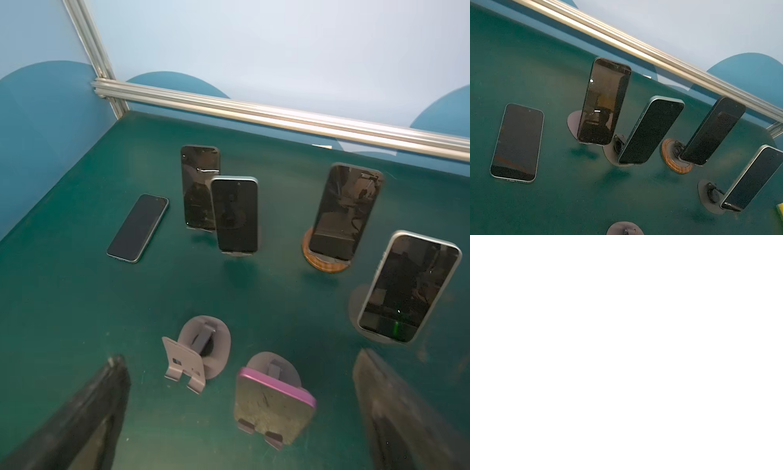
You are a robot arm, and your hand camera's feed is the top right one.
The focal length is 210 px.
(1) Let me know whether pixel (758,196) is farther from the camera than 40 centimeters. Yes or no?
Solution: yes
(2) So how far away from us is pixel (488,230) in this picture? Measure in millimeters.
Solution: approximately 261 millimeters
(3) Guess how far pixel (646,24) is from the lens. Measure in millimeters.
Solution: approximately 611 millimeters
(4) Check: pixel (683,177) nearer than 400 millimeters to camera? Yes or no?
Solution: no
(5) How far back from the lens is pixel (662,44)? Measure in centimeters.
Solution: approximately 65.2 centimeters
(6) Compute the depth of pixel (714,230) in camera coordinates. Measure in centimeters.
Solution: approximately 46.2 centimeters
